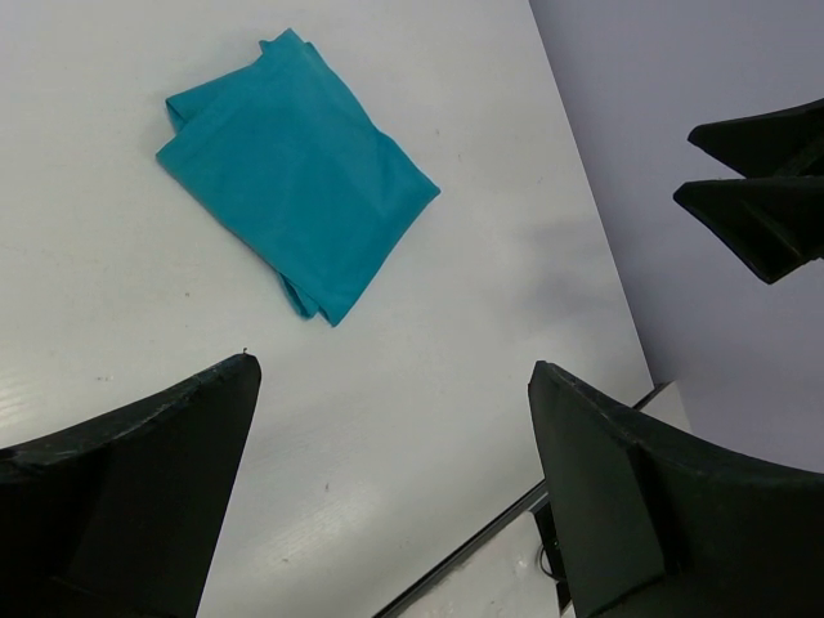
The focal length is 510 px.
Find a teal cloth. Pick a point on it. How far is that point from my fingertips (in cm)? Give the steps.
Where the fingertips would meet: pixel (391, 370), depth ~ 14.9 cm
Teal cloth: pixel (276, 147), depth ~ 38.6 cm
Forward = object depth - fingertip depth = 38.6 - 14.9 = 23.7 cm
Right of the fingertips ~ -9.8 cm
Down from the fingertips ~ -14.4 cm
Straight-line distance = sqrt(forward**2 + right**2 + down**2) = sqrt(23.7**2 + (-9.8)**2 + (-14.4)**2) = 29.4 cm
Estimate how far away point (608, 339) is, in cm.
69.4
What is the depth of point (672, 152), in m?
0.694
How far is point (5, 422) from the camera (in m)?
0.280
